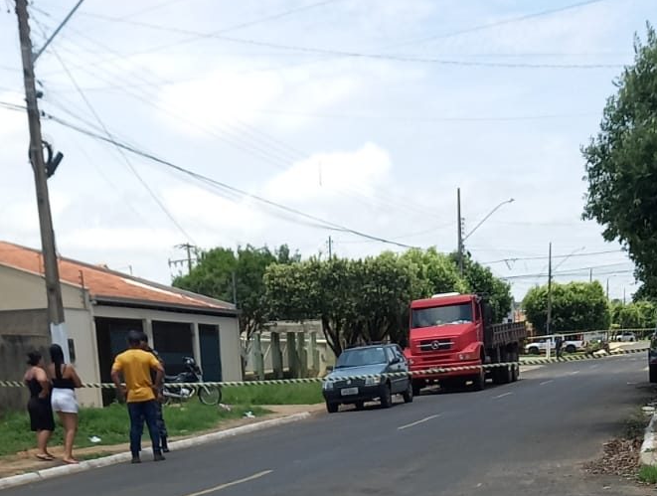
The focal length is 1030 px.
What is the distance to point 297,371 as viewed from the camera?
52.4 metres

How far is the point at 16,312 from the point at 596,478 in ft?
64.3

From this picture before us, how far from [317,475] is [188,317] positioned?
22600 millimetres

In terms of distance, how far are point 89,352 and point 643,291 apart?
16.0 metres

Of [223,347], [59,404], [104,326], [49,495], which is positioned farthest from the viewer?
[223,347]

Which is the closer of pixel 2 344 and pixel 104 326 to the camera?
pixel 2 344

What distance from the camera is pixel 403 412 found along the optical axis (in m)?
23.1

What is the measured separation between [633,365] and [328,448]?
1273 inches

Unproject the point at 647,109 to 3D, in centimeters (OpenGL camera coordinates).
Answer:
(468, 203, -1501)

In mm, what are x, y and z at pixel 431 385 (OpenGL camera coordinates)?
(3569, -4734, -35586)

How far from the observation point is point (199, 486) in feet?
38.7

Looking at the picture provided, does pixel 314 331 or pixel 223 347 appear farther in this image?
pixel 314 331

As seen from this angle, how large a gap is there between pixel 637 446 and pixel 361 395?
485 inches

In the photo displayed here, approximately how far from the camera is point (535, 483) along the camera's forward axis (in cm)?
1077

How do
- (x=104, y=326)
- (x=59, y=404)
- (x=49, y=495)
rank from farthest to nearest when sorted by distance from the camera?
(x=104, y=326), (x=59, y=404), (x=49, y=495)

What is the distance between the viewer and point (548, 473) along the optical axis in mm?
11489

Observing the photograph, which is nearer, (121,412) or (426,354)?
(121,412)

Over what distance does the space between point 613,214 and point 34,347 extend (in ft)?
42.4

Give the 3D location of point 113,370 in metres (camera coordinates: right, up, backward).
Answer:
(-3.08, -1.75, -14.83)

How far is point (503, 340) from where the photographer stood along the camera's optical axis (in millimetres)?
36090

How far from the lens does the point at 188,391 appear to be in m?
26.5

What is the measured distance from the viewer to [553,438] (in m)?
15.2

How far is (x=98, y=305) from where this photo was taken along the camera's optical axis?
1104 inches
